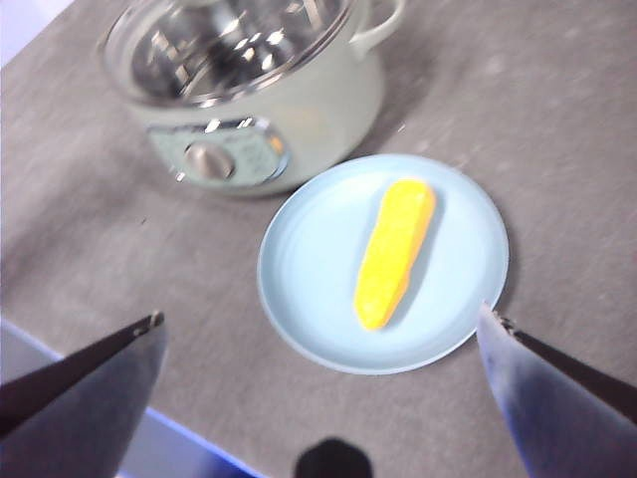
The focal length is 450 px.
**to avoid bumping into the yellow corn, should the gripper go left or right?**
left

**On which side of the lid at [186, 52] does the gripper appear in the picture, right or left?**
right

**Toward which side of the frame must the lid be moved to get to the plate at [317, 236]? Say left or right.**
right

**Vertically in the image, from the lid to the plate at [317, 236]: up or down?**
down

